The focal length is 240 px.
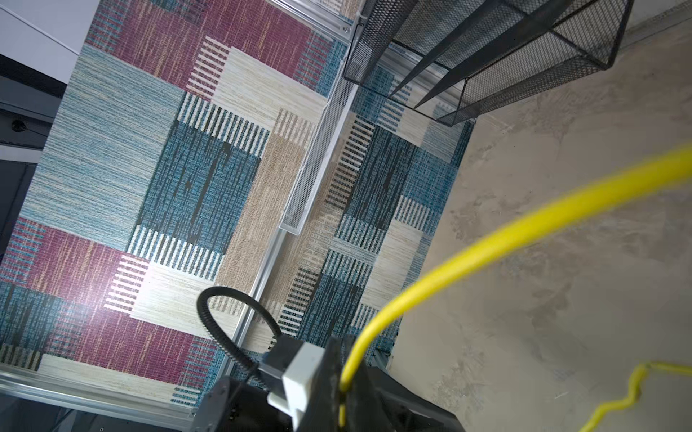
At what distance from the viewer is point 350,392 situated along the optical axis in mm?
68

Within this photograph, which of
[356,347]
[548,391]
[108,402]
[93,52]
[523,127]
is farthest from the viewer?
[108,402]

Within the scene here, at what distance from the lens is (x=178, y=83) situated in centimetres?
58.5

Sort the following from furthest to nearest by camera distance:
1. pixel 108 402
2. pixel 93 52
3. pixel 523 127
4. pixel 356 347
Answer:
pixel 108 402, pixel 93 52, pixel 523 127, pixel 356 347

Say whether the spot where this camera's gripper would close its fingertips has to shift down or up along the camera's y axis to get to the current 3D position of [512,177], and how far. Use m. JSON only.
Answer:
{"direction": "up", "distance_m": 0.117}

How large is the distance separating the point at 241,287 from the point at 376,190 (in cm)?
44.6

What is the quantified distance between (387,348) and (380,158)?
1.748 ft

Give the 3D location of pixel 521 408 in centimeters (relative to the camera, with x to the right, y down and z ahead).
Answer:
(24.7, 25.2, 33.4)

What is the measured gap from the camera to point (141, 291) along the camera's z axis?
604mm

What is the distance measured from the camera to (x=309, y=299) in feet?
2.276

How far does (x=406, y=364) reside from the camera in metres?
0.588

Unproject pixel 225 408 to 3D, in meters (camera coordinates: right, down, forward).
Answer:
(-0.104, 0.164, 0.218)

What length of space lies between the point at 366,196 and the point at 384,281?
246 millimetres

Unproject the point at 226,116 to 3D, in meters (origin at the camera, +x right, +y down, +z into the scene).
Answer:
(-0.290, -0.228, 0.612)

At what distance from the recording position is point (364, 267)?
716mm

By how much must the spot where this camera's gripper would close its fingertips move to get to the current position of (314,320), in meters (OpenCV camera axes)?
(-0.079, 0.239, 0.607)

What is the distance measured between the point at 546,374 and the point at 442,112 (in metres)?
0.624

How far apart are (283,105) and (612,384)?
730 millimetres

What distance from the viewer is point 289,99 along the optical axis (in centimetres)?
64.0

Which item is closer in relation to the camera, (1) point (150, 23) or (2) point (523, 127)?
(2) point (523, 127)

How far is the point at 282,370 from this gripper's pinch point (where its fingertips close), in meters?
0.101

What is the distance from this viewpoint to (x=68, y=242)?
1.850 feet

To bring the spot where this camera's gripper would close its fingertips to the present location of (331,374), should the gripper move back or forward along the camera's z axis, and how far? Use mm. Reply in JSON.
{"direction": "back", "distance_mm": 22}

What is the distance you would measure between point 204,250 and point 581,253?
744mm

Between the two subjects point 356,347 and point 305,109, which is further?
point 305,109

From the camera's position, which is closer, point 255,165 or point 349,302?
point 255,165

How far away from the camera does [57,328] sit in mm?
573
